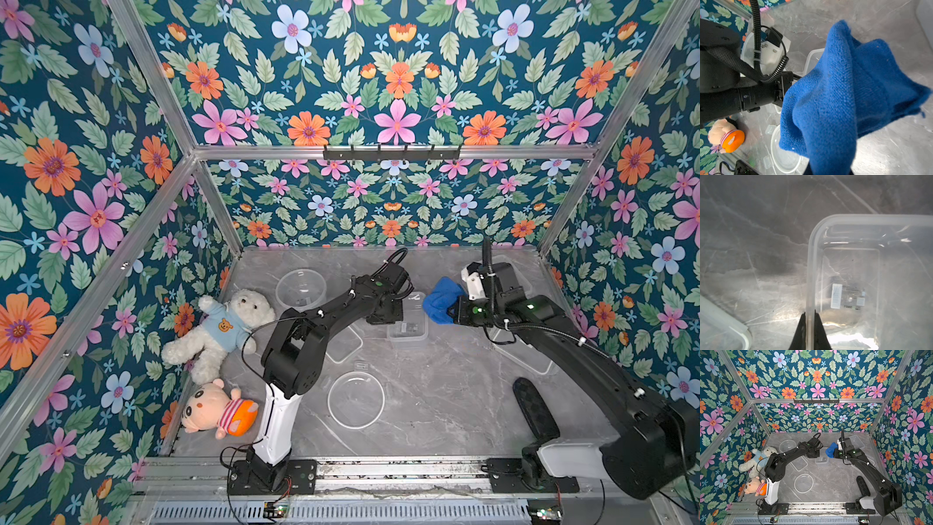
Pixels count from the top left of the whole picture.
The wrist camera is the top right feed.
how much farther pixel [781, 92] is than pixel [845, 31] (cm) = 12.1
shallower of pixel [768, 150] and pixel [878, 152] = pixel [878, 152]
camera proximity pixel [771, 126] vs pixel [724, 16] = pixel [771, 126]
